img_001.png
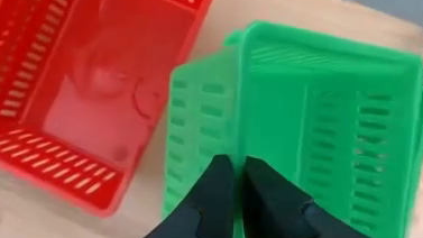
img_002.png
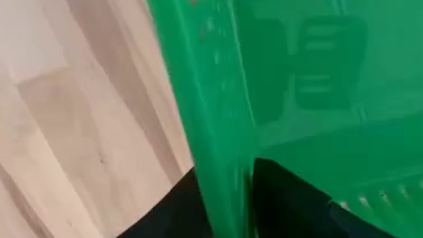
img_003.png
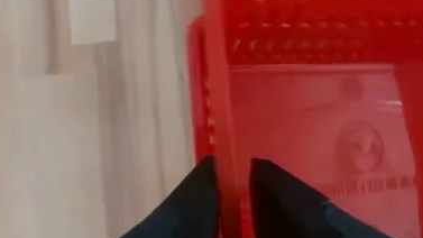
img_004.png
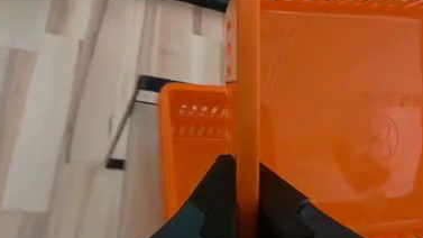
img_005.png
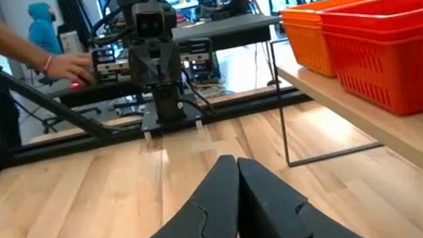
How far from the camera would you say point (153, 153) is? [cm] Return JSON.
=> {"answer_cm": 66.6}
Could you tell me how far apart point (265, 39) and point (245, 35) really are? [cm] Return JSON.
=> {"answer_cm": 7.4}
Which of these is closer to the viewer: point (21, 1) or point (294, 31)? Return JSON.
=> {"answer": "point (294, 31)"}
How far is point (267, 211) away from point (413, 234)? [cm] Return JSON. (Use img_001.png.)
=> {"answer_cm": 39.1}
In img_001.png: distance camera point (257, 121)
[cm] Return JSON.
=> {"answer_cm": 20.4}
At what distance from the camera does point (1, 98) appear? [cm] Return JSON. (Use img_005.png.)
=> {"answer_cm": 72.1}
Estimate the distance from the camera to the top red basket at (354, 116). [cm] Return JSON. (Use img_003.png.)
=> {"answer_cm": 18.1}
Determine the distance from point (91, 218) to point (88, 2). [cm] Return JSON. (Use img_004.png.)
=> {"answer_cm": 27.5}
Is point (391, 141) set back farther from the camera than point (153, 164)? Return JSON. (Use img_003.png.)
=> {"answer": false}
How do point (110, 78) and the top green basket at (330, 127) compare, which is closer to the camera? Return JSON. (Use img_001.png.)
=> {"answer": "top green basket at (330, 127)"}
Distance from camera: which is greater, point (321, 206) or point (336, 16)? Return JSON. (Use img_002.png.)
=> {"answer": "point (336, 16)"}
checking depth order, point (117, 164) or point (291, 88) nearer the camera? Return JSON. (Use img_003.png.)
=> {"answer": "point (291, 88)"}
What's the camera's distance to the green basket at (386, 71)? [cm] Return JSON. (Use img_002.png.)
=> {"answer_cm": 16.7}
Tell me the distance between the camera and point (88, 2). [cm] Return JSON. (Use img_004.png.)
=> {"answer_cm": 46.5}
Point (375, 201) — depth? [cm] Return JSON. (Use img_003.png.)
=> {"answer_cm": 17.8}
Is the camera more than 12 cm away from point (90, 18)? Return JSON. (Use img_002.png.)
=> {"answer": true}
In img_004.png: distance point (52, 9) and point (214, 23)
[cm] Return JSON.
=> {"answer_cm": 22.3}
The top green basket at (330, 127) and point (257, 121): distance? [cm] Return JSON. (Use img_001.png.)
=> {"answer_cm": 4.2}
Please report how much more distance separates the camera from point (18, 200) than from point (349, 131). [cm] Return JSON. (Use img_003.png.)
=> {"answer_cm": 12.7}
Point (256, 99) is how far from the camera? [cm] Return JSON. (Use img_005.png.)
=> {"answer_cm": 83.2}
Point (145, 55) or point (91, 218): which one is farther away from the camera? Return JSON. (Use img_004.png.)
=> {"answer": "point (145, 55)"}
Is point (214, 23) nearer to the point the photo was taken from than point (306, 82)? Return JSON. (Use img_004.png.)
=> {"answer": false}
